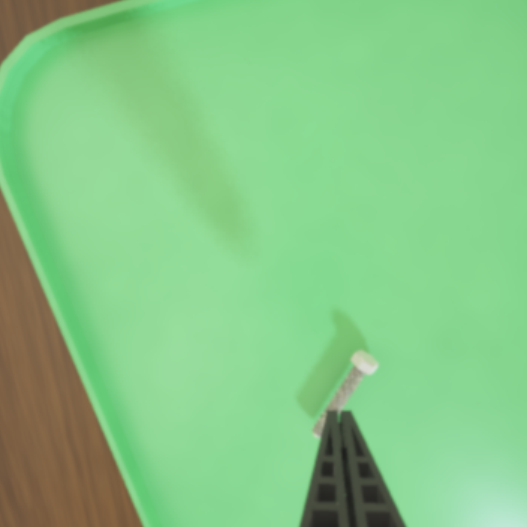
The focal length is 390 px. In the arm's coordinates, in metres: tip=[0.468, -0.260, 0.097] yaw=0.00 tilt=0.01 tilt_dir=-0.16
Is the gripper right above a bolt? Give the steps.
Bolt: pixel (348, 385)
Where the gripper would land: (332, 378)
Error right in the picture ≈ 0.006 m
Error up in the picture ≈ 0.002 m
Picture right, in the arm's axes = (cos(yaw), sin(yaw)) = (cos(0.00), sin(0.00)) = (1.000, 0.000)
Picture up, in the arm's axes = (-sin(yaw), cos(yaw)) = (0.000, 1.000)
Move = error right × picture right + error up × picture up = 0.006 × (1.000, 0.000) + 0.002 × (0.000, 1.000) = (0.006, 0.002) m
Goal = tip + move = (0.468, -0.260) + (0.006, 0.002) = (0.474, -0.258) m
Distance to move = √(0.006² + 0.002²) = 0.006 m
Lined up (within 0.02 m)? 0.006 < 0.02, so yes
